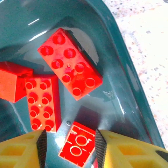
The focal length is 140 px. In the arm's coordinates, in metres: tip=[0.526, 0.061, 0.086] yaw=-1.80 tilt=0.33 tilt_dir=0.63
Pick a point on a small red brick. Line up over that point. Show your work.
Small red brick: at (77, 148)
Where the gripper would land: (85, 101)
Gap right in the picture ≈ -0.005 m
Gap up in the picture ≈ -0.048 m
Picture right, in the arm's axes = (cos(yaw), sin(yaw)) = (cos(-1.80), sin(-1.80)) = (-0.227, -0.974)
Picture up, in the arm's axes = (-sin(yaw), cos(yaw)) = (0.974, -0.227)
Move = gap right × picture right + gap up × picture up = -0.005 × (-0.227, -0.974) + (-0.048) × (0.974, -0.227) = (-0.046, 0.016) m
New position = tip + move = (0.526, 0.061) + (-0.046, 0.016) = (0.480, 0.077) m
Length of the move = √((-0.046)² + 0.016²) = 0.049 m
Lined up before moving (within 0.02 m)? 0.049 ≥ 0.02, so no
